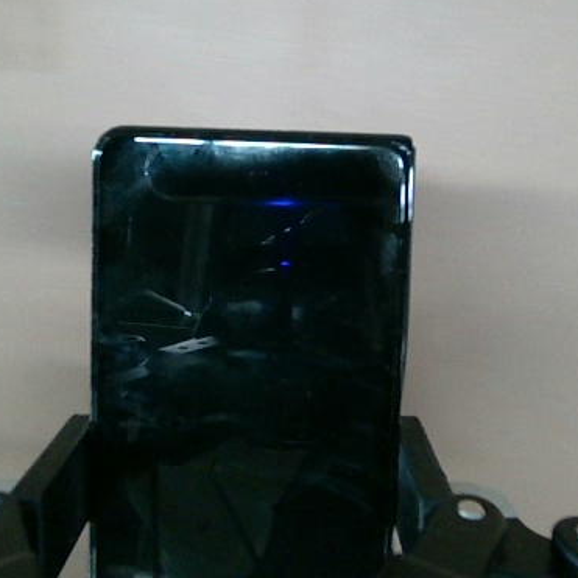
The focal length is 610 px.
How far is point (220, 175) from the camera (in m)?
0.13
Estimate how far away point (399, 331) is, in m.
0.13
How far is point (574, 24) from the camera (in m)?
0.20
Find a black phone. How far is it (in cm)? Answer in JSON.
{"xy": [251, 250], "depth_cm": 12.9}
